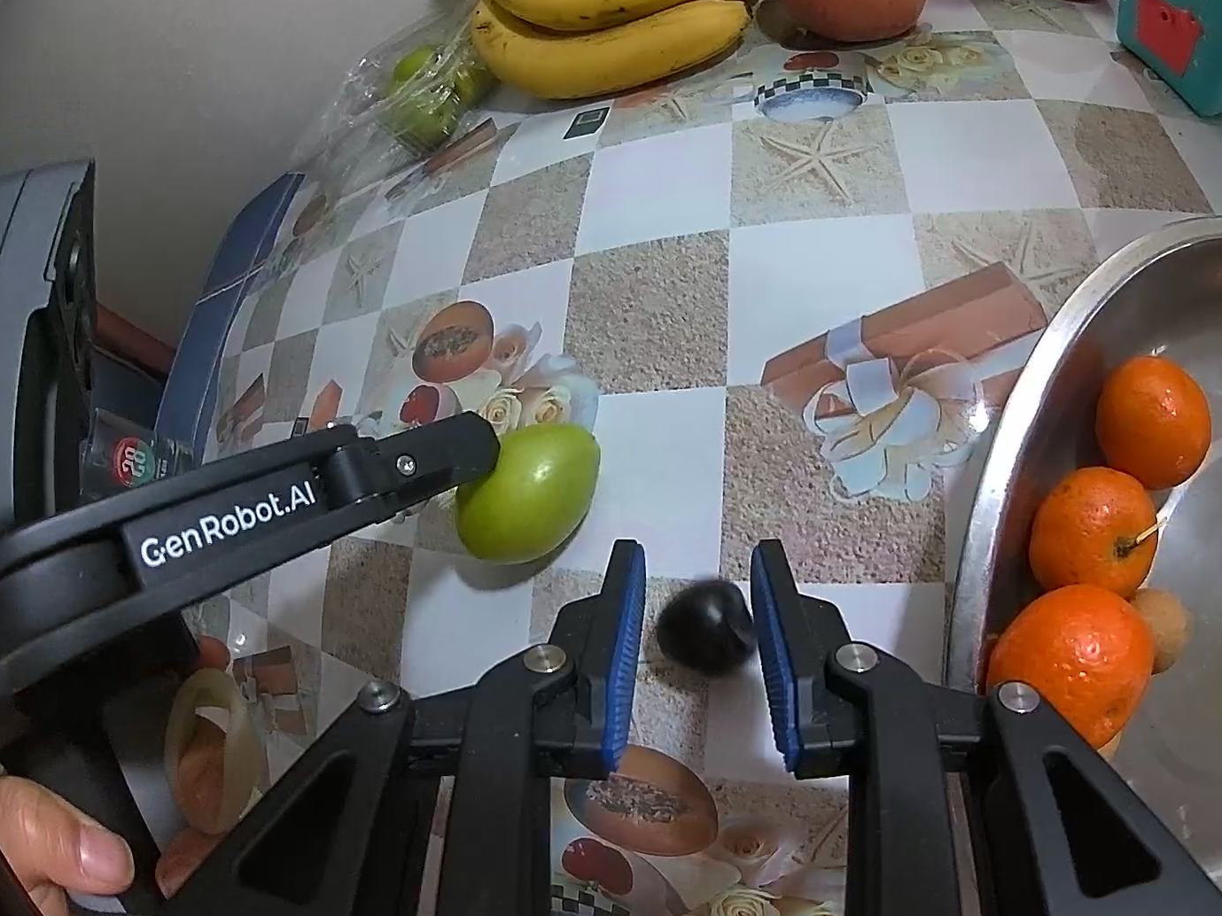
[request] Which side of the small dark round fruit at pixel column 705, row 625, right or left from the camera's view, can a gripper come in from sideways with no risk of bumping the green fruit at pixel column 514, row 513? Answer in JSON.
[reply] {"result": "right"}
[request] If crop_x is updated from the small dark round fruit at pixel column 705, row 625's center x to the green fruit at pixel column 514, row 513's center x, does the crop move toward the right or left? Answer in JSON.
[reply] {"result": "left"}
